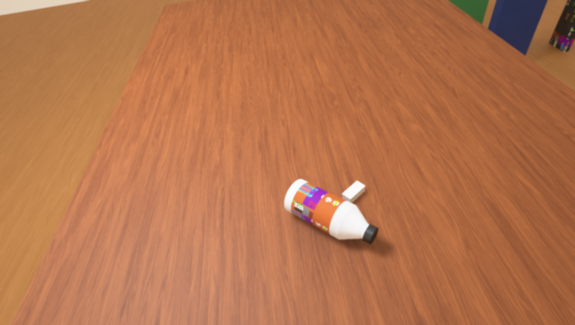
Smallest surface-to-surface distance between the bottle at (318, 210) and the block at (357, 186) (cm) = 2.8
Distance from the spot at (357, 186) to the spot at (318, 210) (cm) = 12.0
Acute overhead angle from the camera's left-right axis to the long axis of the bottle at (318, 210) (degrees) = 38
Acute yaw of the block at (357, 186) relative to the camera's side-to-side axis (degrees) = 43
